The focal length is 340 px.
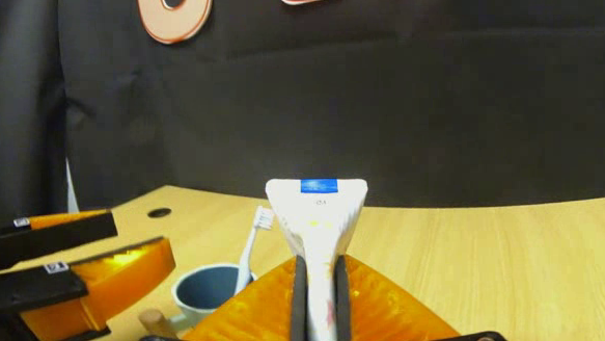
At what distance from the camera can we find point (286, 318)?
0.330 ft

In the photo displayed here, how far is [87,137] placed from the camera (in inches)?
31.74

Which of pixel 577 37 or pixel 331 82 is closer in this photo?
pixel 577 37

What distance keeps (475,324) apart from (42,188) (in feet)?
3.46

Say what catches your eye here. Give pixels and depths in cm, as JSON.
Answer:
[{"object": "white toothpaste tube", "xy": [318, 212], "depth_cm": 15.8}, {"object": "cup", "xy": [203, 290], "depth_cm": 26.9}]

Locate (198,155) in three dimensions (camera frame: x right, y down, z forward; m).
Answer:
(-0.217, -0.030, 0.671)

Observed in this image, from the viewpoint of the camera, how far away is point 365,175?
0.51 metres

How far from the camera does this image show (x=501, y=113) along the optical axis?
368mm

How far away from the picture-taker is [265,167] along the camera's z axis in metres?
0.60

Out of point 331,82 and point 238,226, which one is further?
point 238,226

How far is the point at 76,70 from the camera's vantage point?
0.73 m

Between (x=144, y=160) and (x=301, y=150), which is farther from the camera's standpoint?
(x=144, y=160)

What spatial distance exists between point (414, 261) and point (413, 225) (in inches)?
3.50

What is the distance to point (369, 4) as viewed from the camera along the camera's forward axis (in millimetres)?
382

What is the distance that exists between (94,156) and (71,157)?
0.13 metres

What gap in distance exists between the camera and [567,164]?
1.149ft

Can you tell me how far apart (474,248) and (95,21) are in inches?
37.98

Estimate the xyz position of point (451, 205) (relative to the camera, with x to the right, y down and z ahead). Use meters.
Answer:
(0.222, 0.067, 0.463)
